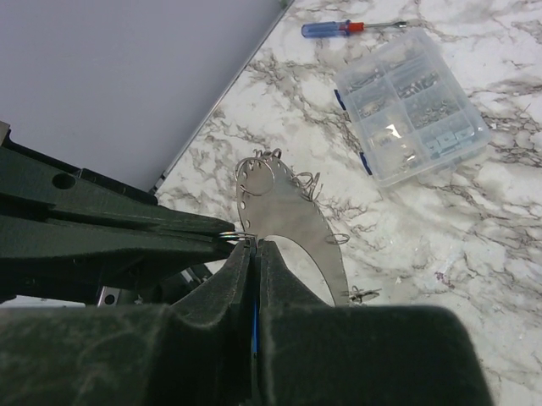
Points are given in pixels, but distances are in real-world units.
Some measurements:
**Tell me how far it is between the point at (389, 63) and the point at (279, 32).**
0.281 m.

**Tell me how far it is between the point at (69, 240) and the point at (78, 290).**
0.055 m.

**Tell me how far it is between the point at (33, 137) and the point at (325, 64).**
0.511 m.

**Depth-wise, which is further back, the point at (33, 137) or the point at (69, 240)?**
The point at (33, 137).

